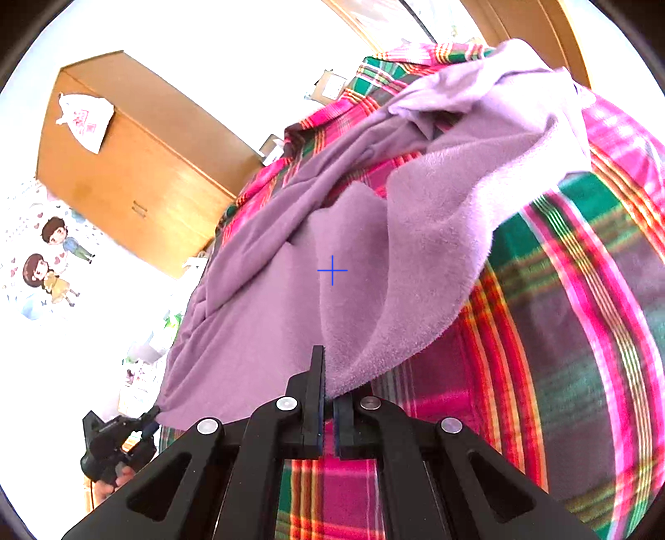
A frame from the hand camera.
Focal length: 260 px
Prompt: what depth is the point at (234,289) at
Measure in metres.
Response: About 0.303 metres

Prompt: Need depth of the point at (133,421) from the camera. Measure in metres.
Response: About 0.259 metres

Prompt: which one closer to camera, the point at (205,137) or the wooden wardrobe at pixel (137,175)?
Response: The wooden wardrobe at pixel (137,175)

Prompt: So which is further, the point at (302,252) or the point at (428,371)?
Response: The point at (302,252)

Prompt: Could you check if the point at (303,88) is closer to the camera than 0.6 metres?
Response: Nope

